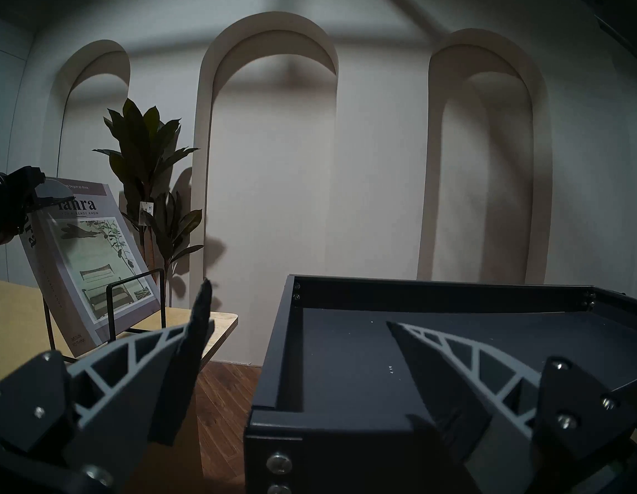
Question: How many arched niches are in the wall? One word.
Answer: Three

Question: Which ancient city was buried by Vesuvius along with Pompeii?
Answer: Herculaneum was also buried by the eruption of Vesuvius in AD 79.

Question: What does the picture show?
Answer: A gripper faces a dark, shallow tray, with a book in a wire rack and a leafy plant to the left, before a pale wall with arched niches.

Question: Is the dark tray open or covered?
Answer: The dark tray is open at the top.

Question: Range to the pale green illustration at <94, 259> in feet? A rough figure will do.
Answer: 1ft

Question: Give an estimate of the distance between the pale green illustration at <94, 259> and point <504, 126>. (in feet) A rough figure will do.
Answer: 7ft

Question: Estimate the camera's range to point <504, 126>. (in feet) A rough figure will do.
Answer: 5ft

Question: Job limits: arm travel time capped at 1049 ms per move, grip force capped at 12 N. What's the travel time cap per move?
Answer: The travel time cap is 1049 ms per move.

